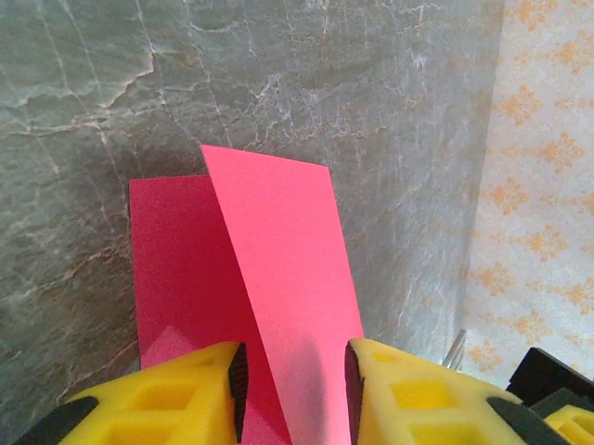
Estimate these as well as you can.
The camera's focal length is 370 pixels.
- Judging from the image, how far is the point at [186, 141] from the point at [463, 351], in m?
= 0.684
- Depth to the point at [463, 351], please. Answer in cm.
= 64.3
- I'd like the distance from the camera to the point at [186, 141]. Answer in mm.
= 100
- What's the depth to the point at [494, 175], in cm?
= 58.6
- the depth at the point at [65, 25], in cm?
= 7.2
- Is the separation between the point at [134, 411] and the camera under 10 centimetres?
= Yes
